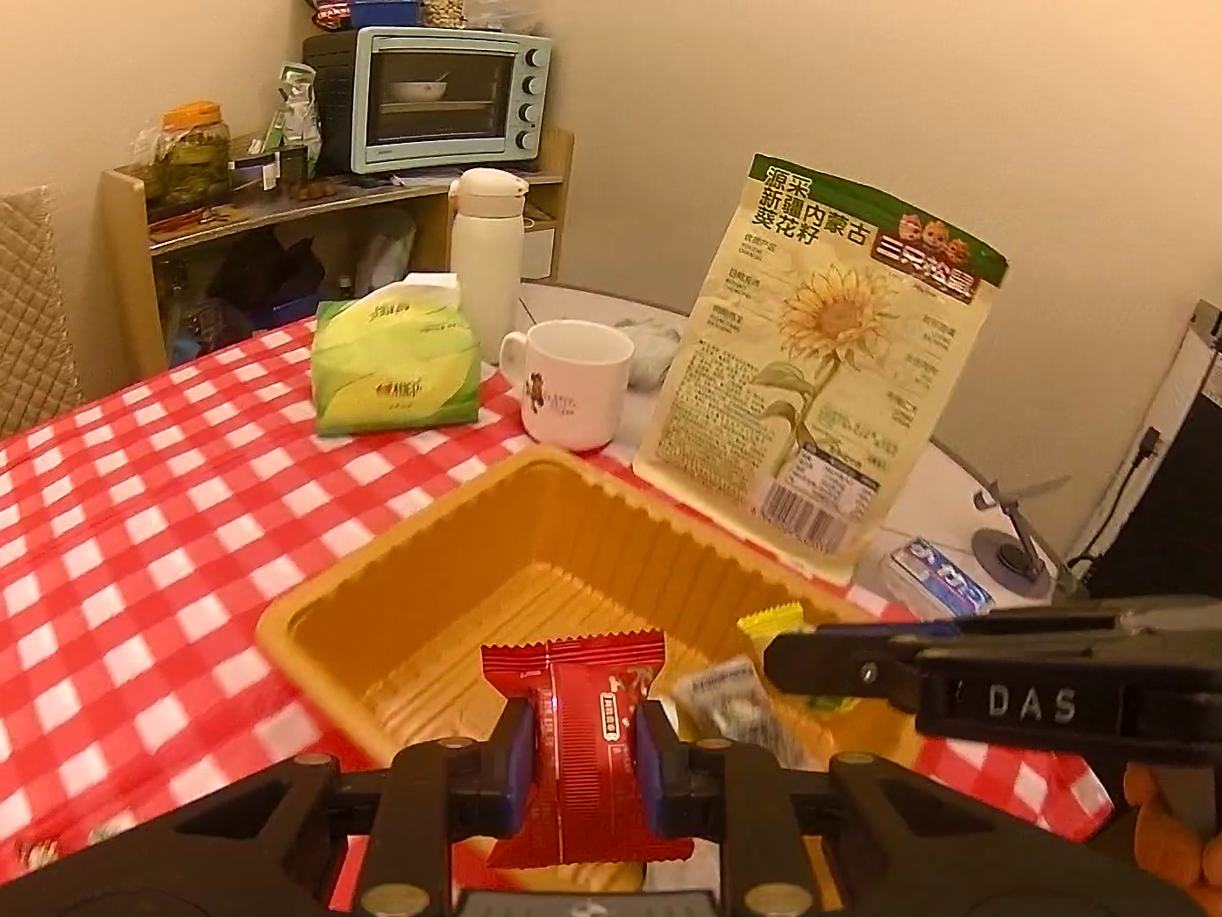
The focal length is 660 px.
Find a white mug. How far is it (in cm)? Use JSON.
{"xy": [575, 382], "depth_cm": 46.9}
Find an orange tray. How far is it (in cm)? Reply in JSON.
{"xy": [395, 575], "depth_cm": 32.4}
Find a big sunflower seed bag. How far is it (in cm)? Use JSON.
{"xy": [834, 351], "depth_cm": 40.4}
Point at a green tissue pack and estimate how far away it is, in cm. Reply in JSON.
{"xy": [395, 369], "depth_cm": 47.1}
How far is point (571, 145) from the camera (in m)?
1.22
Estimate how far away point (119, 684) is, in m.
0.30
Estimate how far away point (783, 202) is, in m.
0.40
